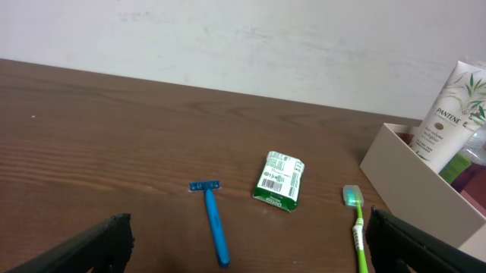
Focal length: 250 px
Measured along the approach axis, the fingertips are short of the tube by 20.9 centimetres.
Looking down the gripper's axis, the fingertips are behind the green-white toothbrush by 21.6 centimetres.
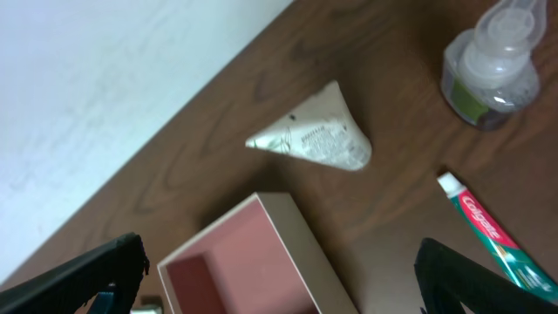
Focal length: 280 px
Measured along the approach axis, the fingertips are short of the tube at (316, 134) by 14.1 centimetres.
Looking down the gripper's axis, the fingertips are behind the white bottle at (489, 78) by 15.1 centimetres.
